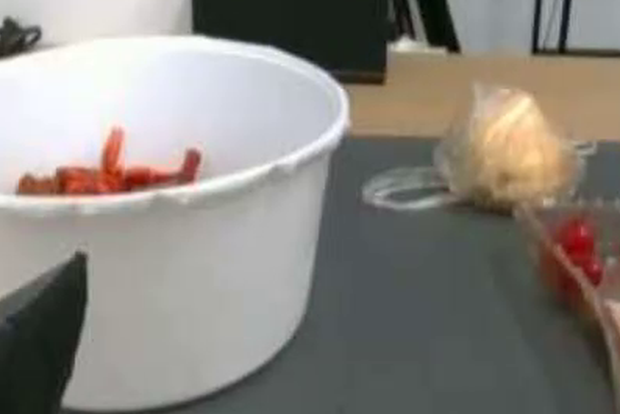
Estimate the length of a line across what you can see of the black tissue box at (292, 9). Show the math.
Actual size ~ 19.4 cm
Edges: (193, 3), (389, 16)
Size in pixels = sqrt((389 - 193)**2 + (16 - 3)**2) = 196 px
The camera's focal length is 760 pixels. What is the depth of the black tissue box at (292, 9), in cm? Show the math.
Distance from the camera = focal length * actual size / size in pixels = 760 * 19.4 / 196 = 75.2 cm
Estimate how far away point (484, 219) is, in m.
0.531
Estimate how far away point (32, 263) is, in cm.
32.4
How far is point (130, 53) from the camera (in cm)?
49.7
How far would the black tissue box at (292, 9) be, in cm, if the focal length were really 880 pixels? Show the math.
Distance from the camera = focal length * actual size / size in pixels = 880 * 19.4 / 196 = 87.1 cm
